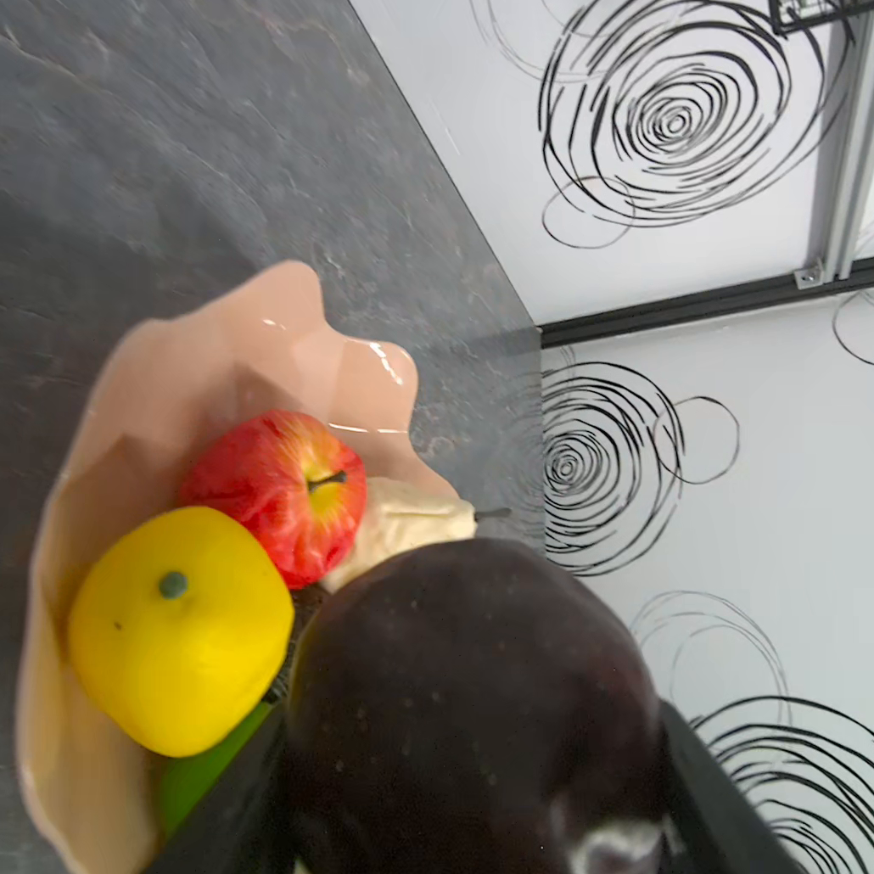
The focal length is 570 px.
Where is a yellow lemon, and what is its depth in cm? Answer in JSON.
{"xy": [182, 609], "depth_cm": 15.4}
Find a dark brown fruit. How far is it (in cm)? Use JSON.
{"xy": [475, 747], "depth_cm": 6.8}
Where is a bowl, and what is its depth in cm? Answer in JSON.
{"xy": [249, 355], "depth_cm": 25.8}
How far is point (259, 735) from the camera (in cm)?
8.1
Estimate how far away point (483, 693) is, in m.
0.071
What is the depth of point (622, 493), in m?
0.819
